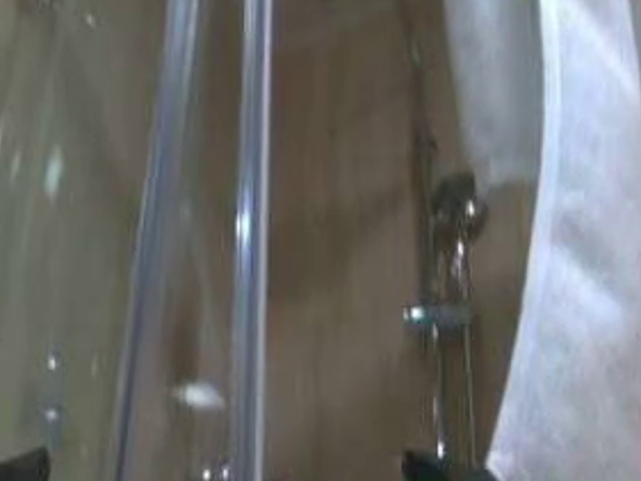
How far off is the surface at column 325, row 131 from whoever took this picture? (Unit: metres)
1.62 metres.
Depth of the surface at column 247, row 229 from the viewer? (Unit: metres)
Somewhere near 0.54 metres.
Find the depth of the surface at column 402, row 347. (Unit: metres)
Around 1.34 metres.
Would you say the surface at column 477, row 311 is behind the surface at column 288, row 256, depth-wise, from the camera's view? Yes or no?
no
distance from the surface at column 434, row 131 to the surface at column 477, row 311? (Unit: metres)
0.30 metres
